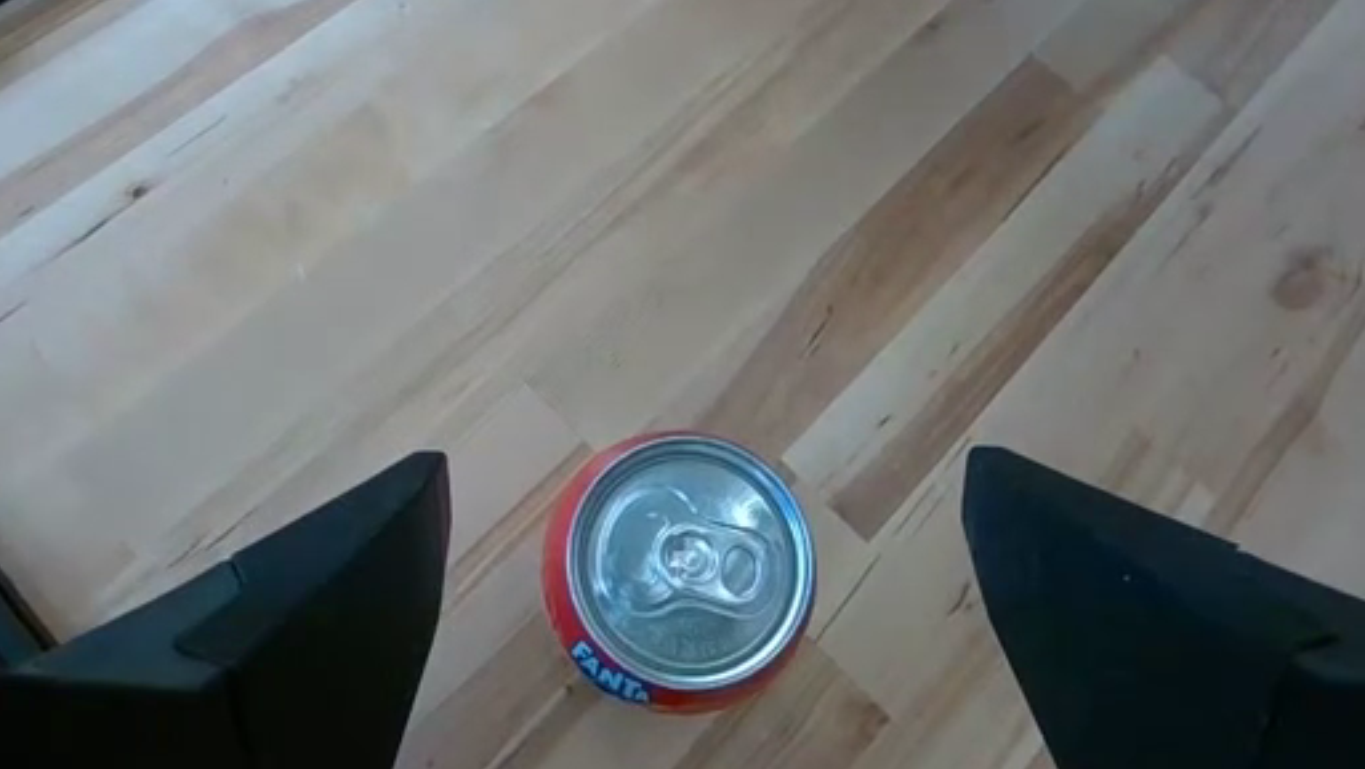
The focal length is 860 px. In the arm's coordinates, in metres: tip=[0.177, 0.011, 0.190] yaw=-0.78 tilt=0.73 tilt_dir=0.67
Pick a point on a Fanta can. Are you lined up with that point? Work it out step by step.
Fanta can: at (679, 568)
Spot straight below the gripper: (639, 575)
Error right in the image: about 0.009 m
Error up in the image: about 0.002 m
Image right, in the arm's axes = (cos(yaw), sin(yaw)) = (cos(-0.78), sin(-0.78)) = (0.711, -0.703)
Image up, in the arm's axes = (-sin(yaw), cos(yaw)) = (0.703, 0.711)
Move = error right * image right + error up * image up = 0.009 * (0.711, -0.703) + 0.002 * (0.703, 0.711) = (0.008, -0.005) m
Target = tip + move = (0.177, 0.011) + (0.008, -0.005) = (0.185, 0.006) m
Length of the move = sqrt(0.008^2 + (-0.005)^2) = 0.009 m
Lined up (within 0.02 m)? 0.009 < 0.02, so yes
